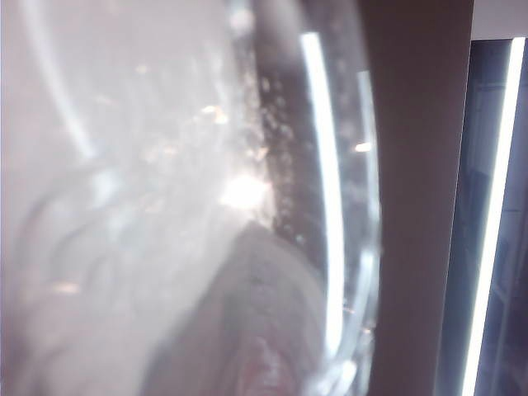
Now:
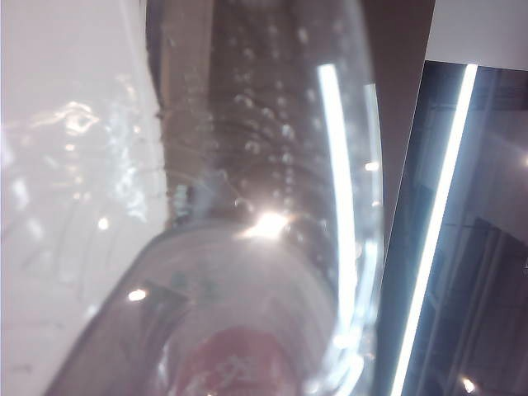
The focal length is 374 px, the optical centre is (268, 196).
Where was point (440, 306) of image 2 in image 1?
[508, 298]
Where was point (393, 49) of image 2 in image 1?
[435, 36]
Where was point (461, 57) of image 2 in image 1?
[507, 32]
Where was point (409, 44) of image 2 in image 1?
[452, 29]
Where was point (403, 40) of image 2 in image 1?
[444, 25]
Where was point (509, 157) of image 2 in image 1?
out of view
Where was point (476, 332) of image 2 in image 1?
out of view
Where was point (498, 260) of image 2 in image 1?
out of view
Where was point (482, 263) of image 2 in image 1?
out of view
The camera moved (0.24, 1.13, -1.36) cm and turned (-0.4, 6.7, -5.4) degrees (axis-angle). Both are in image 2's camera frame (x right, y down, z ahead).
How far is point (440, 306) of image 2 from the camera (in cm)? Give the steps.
In image 1: (508, 298)
Lens distortion: small
Corrected for the turn = (508, 298) rotated by (0.4, -6.7, 5.4) degrees = (440, 308)
Disparity in y = 308 - 306 = 2 px, too small to triangulate
Estimated depth ≈ 274.3 cm
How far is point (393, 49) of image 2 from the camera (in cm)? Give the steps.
In image 1: (435, 36)
Lens distortion: small
Corrected for the turn = (435, 36) rotated by (0.4, -6.7, 5.4) degrees = (399, 54)
Disparity in x = 399 - 393 = 6 px, too small to triangulate
Estimated depth ≈ 48.0 cm
